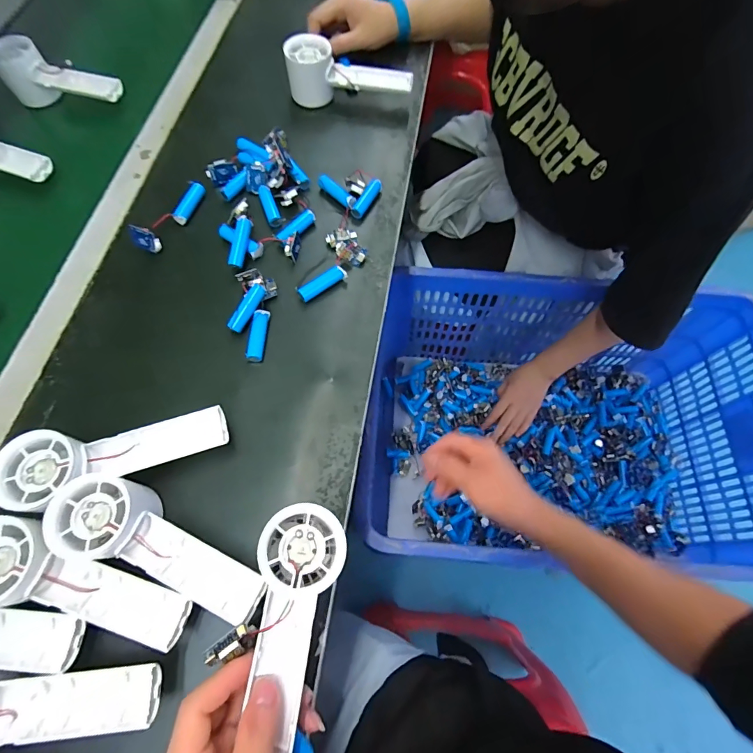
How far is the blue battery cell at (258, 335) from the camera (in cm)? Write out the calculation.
Edges: (262, 309), (253, 362)
True size ≈ 5.2 cm
Size in the image = √((262 − 253)² + (362 − 309)²) = 54 px
Focal length ≈ 400 px
Depth = focal length × true size ÷ size in the image = 400 × 5.2 ÷ 54 = 38.5 cm
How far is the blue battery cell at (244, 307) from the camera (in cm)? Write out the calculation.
Edges: (262, 283), (231, 331)
True size ≈ 5.6 cm
Size in the image = √((262 − 231)² + (331 − 283)²) = 57 px
Depth = focal length × true size ÷ size in the image = 400 × 5.6 ÷ 57 = 39.3 cm
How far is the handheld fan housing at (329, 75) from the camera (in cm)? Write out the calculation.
Edges: (290, 92), (411, 72)
True size ≈ 15.6 cm
Size in the image = √((411 − 290)² + (92 − 72)²) = 123 px
Depth = focal length × true size ÷ size in the image = 400 × 15.6 ÷ 123 = 50.7 cm
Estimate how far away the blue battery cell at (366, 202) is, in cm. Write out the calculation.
Edges: (379, 180), (353, 218)
True size ≈ 5.2 cm
Size in the image = √((379 − 353)² + (218 − 180)²) = 46 px
Depth = focal length × true size ÷ size in the image = 400 × 5.2 ÷ 46 = 45.2 cm
